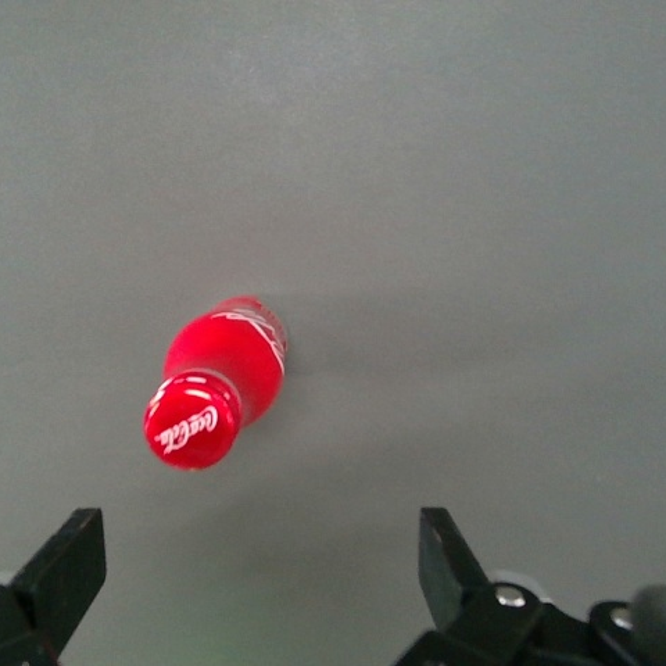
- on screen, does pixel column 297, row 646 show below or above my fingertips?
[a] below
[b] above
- a
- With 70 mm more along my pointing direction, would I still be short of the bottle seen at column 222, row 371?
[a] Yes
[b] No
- b
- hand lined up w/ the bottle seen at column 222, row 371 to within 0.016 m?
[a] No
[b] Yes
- a
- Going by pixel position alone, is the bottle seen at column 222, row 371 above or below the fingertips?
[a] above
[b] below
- a
